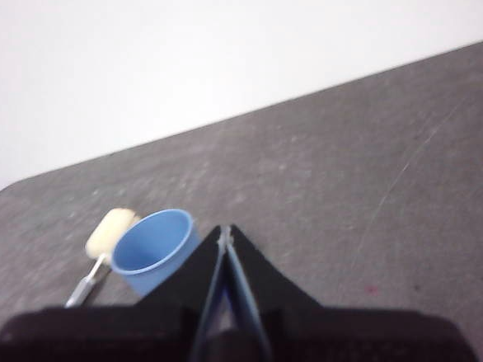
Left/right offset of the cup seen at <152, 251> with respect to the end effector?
7.5cm left
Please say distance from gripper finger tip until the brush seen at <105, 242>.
43.5cm
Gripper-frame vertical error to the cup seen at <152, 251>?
14.9cm down
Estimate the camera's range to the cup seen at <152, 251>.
38.0cm
